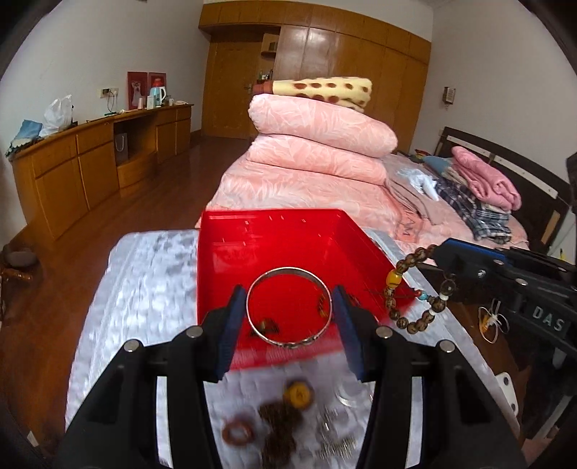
If I'm looking through this camera, how far away is pixel 137,134? A rough figure will do. Don't use digits.
one hundred sixty-four centimetres

If I'm looking through this camera, how far away is pixel 283,239? A rough figure will do. Don't use digits.
forty centimetres

If I'm looking through this camera, how far away is pixel 170,336? A rough figure will do. Don't use digits.
twenty-two centimetres

